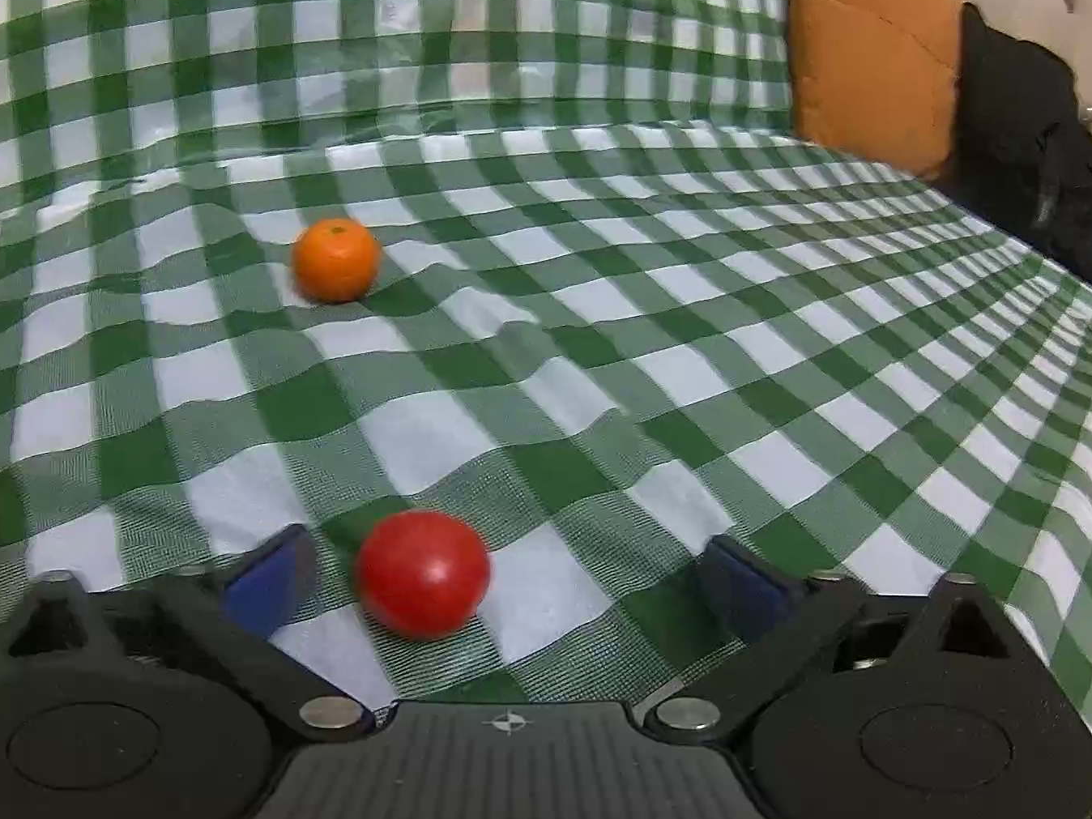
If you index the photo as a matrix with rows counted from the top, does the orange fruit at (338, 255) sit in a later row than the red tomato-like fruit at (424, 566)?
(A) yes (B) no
B
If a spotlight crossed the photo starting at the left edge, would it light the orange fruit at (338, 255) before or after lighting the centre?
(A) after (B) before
B
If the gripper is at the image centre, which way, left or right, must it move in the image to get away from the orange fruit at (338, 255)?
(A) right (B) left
A
